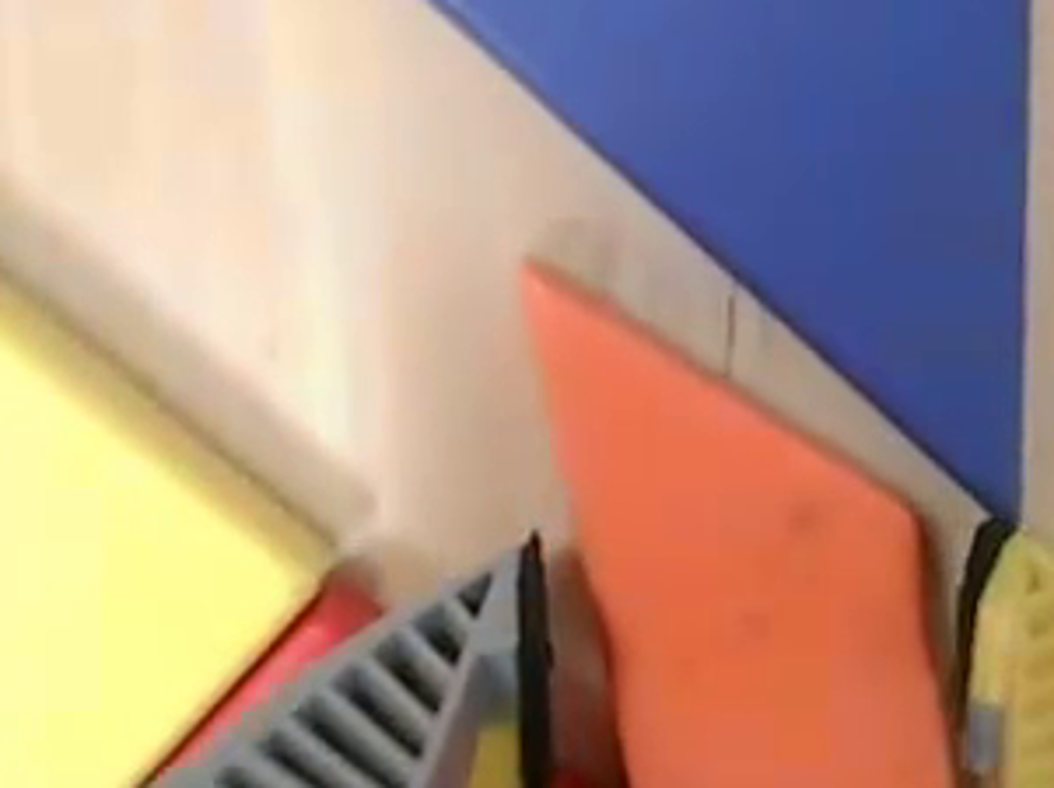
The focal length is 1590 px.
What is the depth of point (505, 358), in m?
0.13
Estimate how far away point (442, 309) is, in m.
0.12
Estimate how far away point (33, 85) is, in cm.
11.8
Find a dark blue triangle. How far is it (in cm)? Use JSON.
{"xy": [768, 61], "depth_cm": 11.9}
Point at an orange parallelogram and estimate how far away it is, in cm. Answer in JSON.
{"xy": [747, 530], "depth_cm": 12.6}
